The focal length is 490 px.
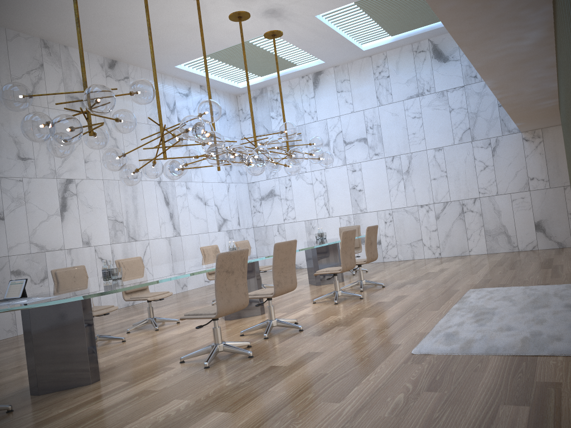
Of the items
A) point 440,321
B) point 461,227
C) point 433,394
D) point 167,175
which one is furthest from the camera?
point 461,227

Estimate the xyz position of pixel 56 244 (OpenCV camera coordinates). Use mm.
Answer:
(-3933, 530, 8476)

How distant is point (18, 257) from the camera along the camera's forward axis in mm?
7877

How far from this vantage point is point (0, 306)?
367cm

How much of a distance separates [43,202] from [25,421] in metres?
5.56

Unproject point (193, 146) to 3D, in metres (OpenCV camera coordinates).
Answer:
(-2.24, -1.63, 11.99)

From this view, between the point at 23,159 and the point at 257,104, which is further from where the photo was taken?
the point at 257,104

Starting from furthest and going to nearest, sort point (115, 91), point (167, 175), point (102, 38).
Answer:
point (115, 91) > point (102, 38) > point (167, 175)

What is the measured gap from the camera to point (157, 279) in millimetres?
4343

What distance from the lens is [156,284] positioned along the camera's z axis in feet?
34.1

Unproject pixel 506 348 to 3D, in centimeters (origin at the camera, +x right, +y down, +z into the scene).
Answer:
(168, 102, 376)

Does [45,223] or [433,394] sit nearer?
[433,394]

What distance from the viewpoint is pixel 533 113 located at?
8.27m

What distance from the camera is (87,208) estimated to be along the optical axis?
9.11 meters

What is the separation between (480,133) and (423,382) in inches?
343

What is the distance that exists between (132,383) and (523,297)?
425 cm

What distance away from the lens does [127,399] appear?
12.3 feet

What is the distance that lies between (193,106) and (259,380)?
374 inches

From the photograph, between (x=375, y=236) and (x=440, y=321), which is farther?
(x=375, y=236)

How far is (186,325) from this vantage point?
6.71 metres

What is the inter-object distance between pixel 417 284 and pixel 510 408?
5059mm

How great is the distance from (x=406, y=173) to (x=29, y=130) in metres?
8.87

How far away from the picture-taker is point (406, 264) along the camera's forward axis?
35.6 ft
